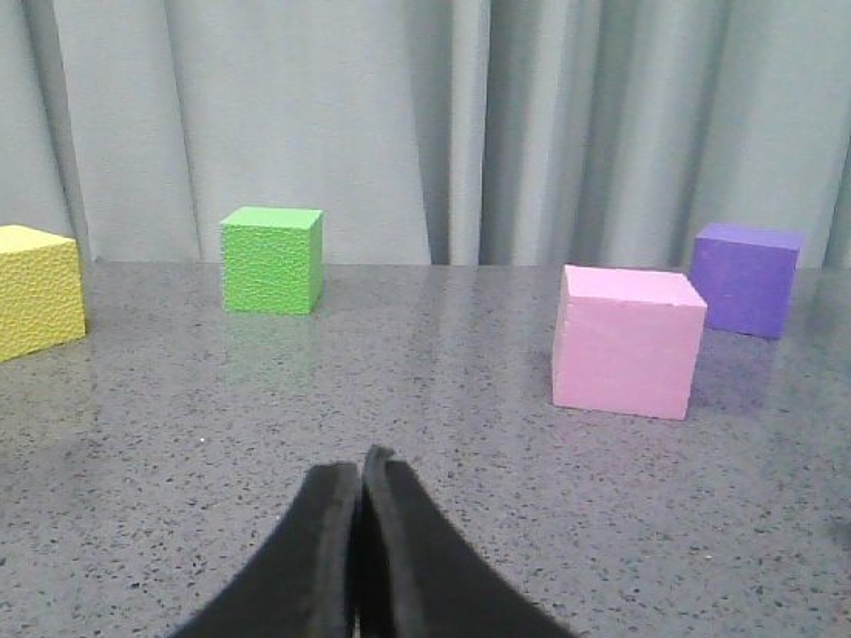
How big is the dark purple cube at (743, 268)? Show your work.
True span ~ 7.0 cm
Edges: (733, 329), (750, 227)
Span in the image = sqrt((750 - 733)**2 + (329 - 227)**2) = 103 px
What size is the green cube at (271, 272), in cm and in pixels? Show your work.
True span ~ 7.5 cm
Edges: (271, 207), (271, 312)
Span in the image = 312 - 207 = 105 px
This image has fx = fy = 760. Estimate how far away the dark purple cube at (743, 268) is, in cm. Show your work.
Distance = focal length * true span / span in the image = 760 * 7.0 / 103 = 51.7 cm
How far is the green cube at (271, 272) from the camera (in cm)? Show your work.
Distance = focal length * true span / span in the image = 760 * 7.5 / 105 = 54.3 cm
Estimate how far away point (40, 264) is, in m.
0.42
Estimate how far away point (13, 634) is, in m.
0.23
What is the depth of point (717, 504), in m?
0.30
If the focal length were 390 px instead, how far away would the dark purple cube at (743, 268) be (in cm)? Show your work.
Distance = focal length * true span / span in the image = 390 * 7.0 / 103 = 26.5 cm
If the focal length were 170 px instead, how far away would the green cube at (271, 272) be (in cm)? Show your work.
Distance = focal length * true span / span in the image = 170 * 7.5 / 105 = 12.1 cm
